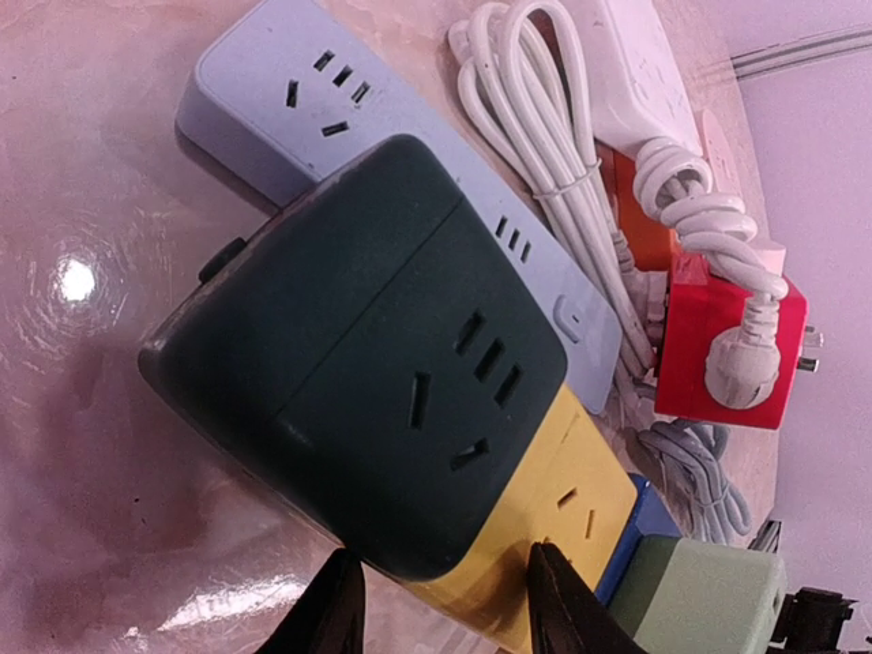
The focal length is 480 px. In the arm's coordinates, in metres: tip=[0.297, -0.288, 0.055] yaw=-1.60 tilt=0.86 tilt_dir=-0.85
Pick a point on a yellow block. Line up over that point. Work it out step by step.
Yellow block: pixel (570, 493)
Where the gripper would land: (443, 566)
Offset right in the picture ≈ 0.031 m
Offset up in the picture ≈ 0.012 m
Picture right, in the arm's axes = (cos(yaw), sin(yaw)) = (cos(-1.60), sin(-1.60)) = (-0.029, -1.000)
Picture up, in the arm's axes = (-sin(yaw), cos(yaw)) = (1.000, -0.029)
Move = offset right · picture right + offset up · picture up = 0.031 · (-0.029, -1.000) + 0.012 · (1.000, -0.029) = (0.011, -0.031) m
Goal = tip + move = (0.297, -0.288) + (0.011, -0.031) = (0.308, -0.319) m
Length of the move = √(0.011² + (-0.031)²) = 0.033 m
Already lined up (within 0.02 m)? 0.033 ≥ 0.02, so no
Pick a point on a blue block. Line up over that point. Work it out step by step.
Blue block: pixel (649, 518)
Where the gripper would land: (443, 566)
Offset right in the picture ≈ 0.072 m
Offset up in the picture ≈ -0.006 m (measured in the arm's xy plane; from this camera angle, the point appears above the landing spot)
Picture right, in the arm's axes = (cos(yaw), sin(yaw)) = (cos(-1.60), sin(-1.60)) = (-0.029, -1.000)
Picture up, in the arm's axes = (-sin(yaw), cos(yaw)) = (1.000, -0.029)
Move = offset right · picture right + offset up · picture up = 0.072 · (-0.029, -1.000) + (-0.006) · (1.000, -0.029) = (-0.008, -0.072) m
Goal = tip + move = (0.297, -0.288) + (-0.008, -0.072) = (0.289, -0.360) m
Length of the move = √((-0.008)² + (-0.072)²) = 0.072 m
Already lined up (within 0.02 m)? 0.072 ≥ 0.02, so no
